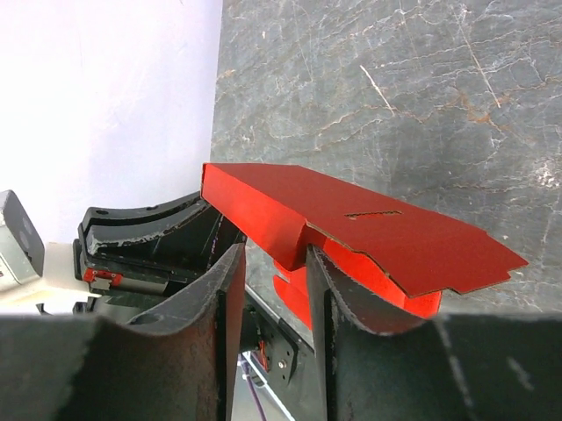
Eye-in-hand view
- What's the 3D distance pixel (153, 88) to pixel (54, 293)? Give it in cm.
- About 53 centimetres, straight-line.
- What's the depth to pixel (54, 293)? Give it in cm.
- About 18 centimetres.
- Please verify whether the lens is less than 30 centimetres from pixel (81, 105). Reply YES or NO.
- NO
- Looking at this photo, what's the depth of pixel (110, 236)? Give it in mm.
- Pixel (110, 236) sits about 199 millimetres away.
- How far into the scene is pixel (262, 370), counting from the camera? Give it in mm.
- Around 533 millimetres.
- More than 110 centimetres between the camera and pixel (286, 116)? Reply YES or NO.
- NO
